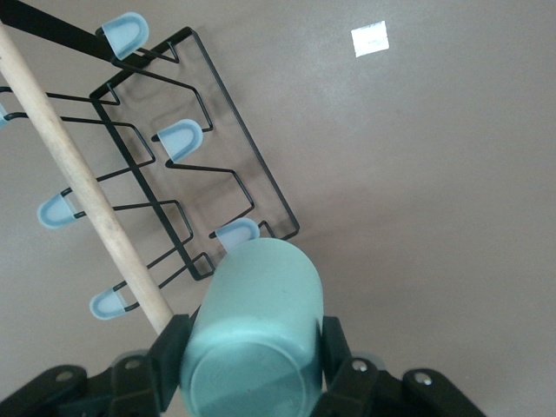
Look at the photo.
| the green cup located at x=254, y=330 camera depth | 12.5 centimetres |
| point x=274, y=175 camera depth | 34.5 centimetres |
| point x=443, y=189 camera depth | 32.3 centimetres |
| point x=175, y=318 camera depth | 14.7 centimetres |
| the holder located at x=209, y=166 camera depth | 35.2 centimetres |
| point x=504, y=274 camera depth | 33.1 centimetres |
